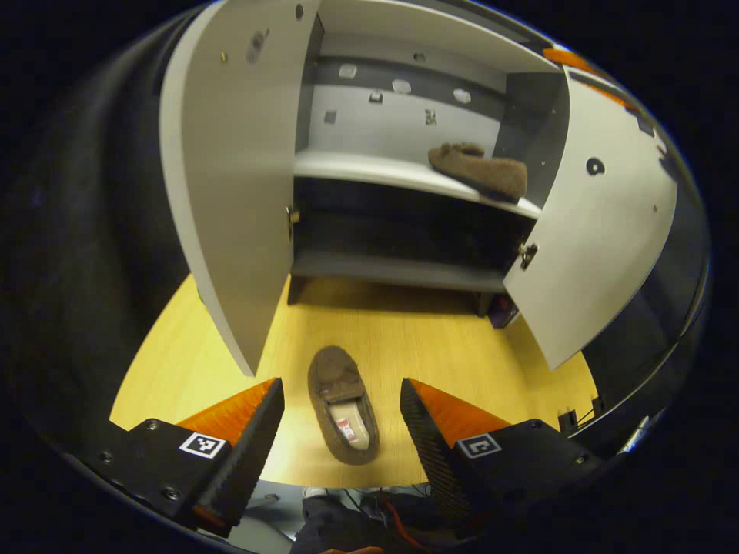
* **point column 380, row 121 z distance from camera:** 0.501 meters
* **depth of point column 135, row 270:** 0.407 meters
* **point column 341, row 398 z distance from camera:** 0.298 meters
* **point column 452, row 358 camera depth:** 0.445 meters
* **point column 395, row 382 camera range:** 0.392 meters
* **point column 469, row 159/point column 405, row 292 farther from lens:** Point column 405, row 292
